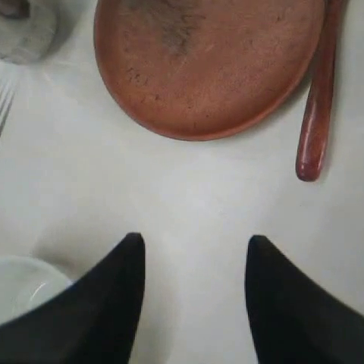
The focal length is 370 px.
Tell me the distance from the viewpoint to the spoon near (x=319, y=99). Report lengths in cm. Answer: About 21.3 centimeters
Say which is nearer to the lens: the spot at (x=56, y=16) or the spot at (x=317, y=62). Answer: The spot at (x=317, y=62)
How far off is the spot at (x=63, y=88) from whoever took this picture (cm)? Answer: About 28.2 centimeters
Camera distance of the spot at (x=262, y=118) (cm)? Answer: About 22.2 centimeters
